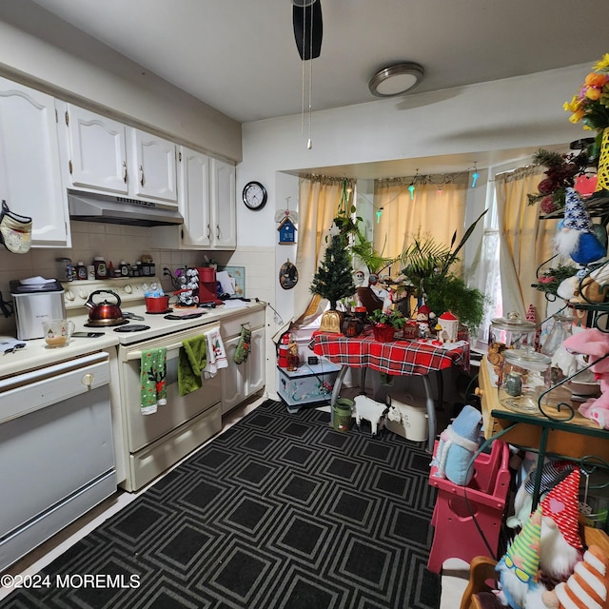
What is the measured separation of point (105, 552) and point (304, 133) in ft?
9.25

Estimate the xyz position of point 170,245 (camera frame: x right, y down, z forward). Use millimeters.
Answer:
(-982, -430, 2436)

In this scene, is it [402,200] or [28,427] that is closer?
[28,427]

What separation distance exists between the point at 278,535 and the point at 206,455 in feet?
2.59

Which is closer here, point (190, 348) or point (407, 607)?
point (407, 607)

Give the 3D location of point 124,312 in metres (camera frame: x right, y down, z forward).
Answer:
(-1.21, 0.05, 2.23)

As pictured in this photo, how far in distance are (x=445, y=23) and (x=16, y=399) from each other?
2.46m

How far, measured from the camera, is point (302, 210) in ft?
9.48

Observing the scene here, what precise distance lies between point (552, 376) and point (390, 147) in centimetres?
179

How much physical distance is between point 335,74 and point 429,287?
1513 mm

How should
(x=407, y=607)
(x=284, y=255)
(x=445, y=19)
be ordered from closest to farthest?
(x=407, y=607), (x=445, y=19), (x=284, y=255)

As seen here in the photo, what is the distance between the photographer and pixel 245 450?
2.20 meters

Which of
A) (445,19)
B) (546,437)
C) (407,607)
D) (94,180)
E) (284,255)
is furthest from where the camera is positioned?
(284,255)

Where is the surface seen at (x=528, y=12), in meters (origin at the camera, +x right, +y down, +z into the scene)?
(0.99, -1.28, 1.46)

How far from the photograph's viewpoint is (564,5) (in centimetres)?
141

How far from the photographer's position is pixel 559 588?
33.0 inches

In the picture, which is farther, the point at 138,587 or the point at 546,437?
the point at 138,587

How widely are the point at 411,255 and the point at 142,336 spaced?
6.44 feet

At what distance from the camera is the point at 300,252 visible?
9.68 ft

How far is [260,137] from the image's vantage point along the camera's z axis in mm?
2756

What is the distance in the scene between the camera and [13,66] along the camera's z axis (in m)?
1.46

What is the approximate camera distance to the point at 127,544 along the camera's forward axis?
1501 millimetres

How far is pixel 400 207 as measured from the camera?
292 cm
